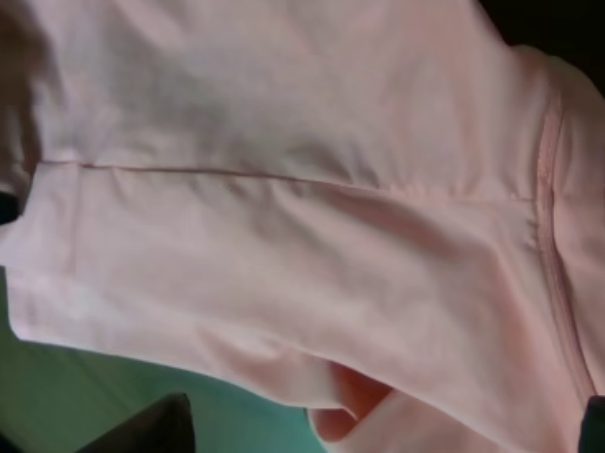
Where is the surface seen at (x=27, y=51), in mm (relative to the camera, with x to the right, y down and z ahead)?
(-140, -90, 304)

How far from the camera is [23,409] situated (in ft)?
1.425

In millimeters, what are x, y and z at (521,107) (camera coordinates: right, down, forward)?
(60, -33, 140)

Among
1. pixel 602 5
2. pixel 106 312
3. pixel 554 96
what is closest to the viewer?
pixel 554 96

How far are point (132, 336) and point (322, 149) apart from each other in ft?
0.527

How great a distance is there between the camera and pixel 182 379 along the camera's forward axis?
1.071ft

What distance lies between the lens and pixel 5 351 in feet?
1.388

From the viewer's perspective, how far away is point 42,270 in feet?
1.053

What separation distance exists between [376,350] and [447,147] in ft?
0.261

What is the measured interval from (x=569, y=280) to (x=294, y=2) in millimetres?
146

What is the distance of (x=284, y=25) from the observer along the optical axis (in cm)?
21.7

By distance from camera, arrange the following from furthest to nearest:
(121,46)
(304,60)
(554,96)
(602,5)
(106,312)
(106,312)
(121,46)
(304,60)
(602,5)
(554,96)

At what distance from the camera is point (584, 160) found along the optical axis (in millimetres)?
137

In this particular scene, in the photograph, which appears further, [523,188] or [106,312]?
[106,312]

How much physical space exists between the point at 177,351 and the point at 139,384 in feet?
0.281

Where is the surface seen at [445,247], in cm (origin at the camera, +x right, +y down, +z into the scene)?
(4.8, 0.7, 17.5)

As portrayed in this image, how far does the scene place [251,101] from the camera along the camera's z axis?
9.05 inches

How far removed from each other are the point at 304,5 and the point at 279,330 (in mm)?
131

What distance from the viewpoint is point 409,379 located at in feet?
0.625

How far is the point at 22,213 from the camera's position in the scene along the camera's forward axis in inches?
12.31

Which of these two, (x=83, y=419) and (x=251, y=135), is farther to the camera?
(x=83, y=419)

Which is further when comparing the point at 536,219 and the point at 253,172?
the point at 253,172

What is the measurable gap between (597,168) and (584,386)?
6.3 centimetres
